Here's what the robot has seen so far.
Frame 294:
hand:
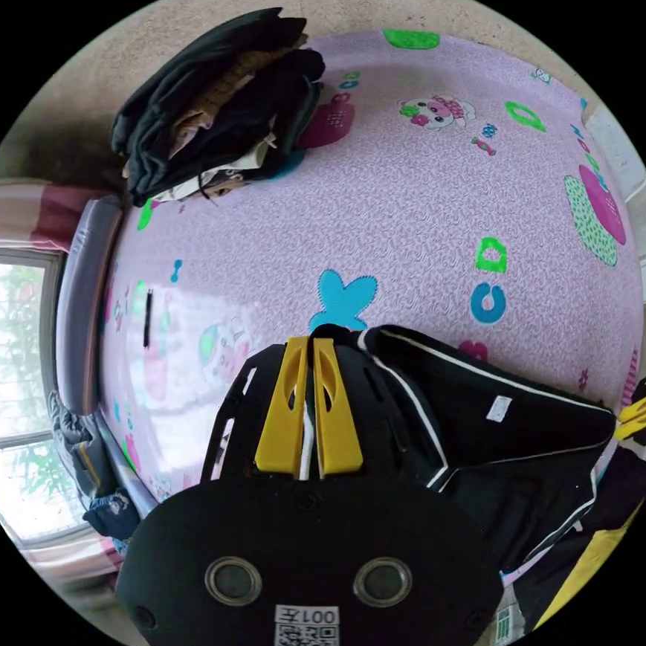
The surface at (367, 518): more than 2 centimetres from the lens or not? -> Yes
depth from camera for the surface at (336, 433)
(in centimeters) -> The surface at (336, 433) sits about 6.8 centimetres away.
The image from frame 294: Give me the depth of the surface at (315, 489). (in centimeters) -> The depth is 4.5 centimetres.
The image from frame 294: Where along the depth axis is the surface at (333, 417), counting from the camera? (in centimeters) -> Roughly 7.4 centimetres from the viewpoint.
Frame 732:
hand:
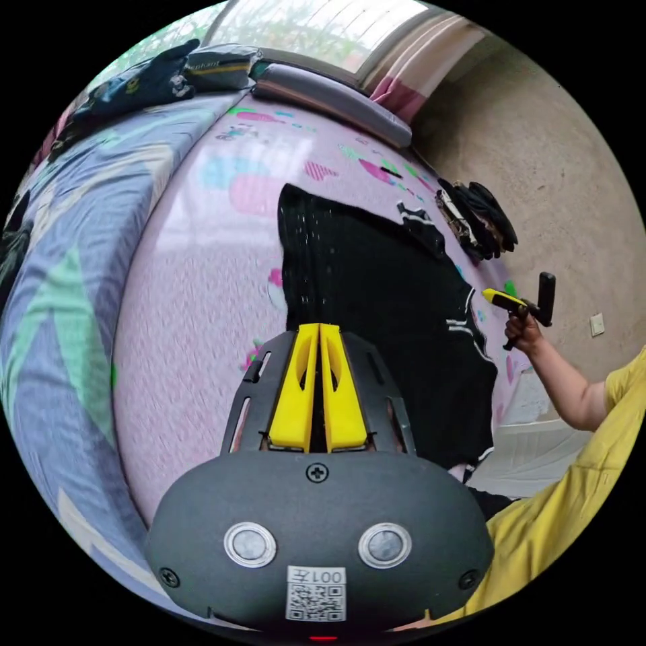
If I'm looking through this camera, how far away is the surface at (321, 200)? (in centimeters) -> It's roughly 28.7 centimetres from the lens.
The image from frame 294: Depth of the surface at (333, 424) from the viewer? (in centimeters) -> 7.1 centimetres, roughly.
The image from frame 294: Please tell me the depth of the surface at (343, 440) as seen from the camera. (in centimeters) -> Roughly 6.5 centimetres.
